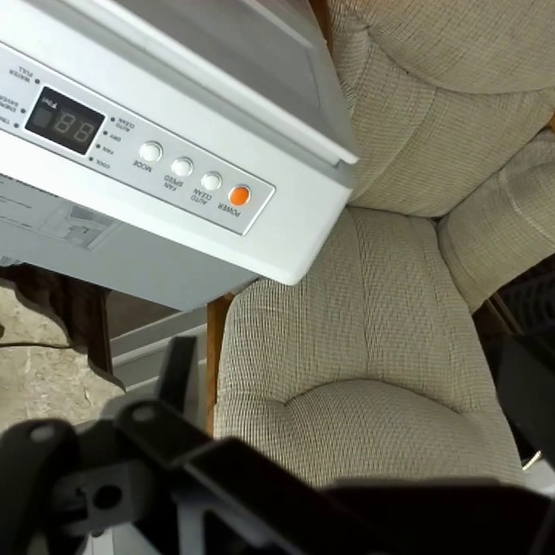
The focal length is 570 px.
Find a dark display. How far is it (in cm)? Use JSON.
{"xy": [65, 122], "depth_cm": 34.7}
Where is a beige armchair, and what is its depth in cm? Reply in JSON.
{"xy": [353, 390], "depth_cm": 86.1}
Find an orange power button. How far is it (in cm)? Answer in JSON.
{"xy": [240, 193], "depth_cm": 42.2}
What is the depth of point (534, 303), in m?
1.96
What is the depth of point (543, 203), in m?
0.94
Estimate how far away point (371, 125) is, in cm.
91.4
